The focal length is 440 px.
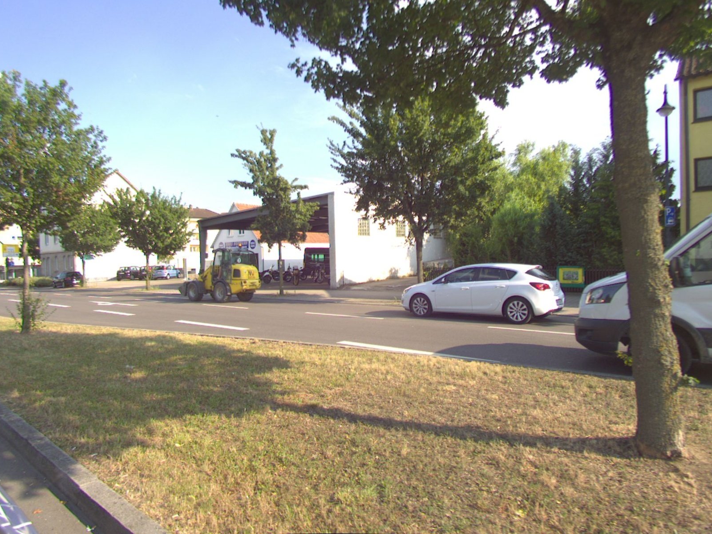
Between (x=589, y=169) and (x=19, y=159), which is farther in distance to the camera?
(x=589, y=169)

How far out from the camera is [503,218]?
2391cm

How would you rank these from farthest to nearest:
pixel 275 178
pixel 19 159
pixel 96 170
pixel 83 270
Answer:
pixel 83 270 → pixel 275 178 → pixel 96 170 → pixel 19 159

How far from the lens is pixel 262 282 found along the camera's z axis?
18276 millimetres

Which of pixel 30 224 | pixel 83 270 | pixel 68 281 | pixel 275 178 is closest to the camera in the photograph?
pixel 30 224

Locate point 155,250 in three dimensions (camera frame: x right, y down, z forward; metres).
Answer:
(-13.97, -1.09, 30.42)

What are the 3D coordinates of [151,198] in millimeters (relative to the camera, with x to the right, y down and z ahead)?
(-13798, -4525, 29486)

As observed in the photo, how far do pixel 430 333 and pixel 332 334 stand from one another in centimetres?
211

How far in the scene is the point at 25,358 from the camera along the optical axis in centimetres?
659

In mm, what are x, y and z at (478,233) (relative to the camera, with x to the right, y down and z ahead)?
(6367, -1668, 23446)

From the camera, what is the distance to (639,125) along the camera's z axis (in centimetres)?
298

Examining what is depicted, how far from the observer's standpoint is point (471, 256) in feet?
76.2

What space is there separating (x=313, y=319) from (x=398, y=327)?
2.96 m

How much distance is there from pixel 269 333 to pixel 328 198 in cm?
1522

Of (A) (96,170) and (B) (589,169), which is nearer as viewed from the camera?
(A) (96,170)

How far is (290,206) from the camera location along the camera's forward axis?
2226 centimetres

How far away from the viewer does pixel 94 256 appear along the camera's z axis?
39.6 m

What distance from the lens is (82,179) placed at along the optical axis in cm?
930

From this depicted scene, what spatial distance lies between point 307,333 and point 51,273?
53711 millimetres

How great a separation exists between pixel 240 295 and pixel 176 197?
15.9 metres

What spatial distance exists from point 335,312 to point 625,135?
40.7 ft

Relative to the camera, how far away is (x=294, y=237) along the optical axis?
2152cm
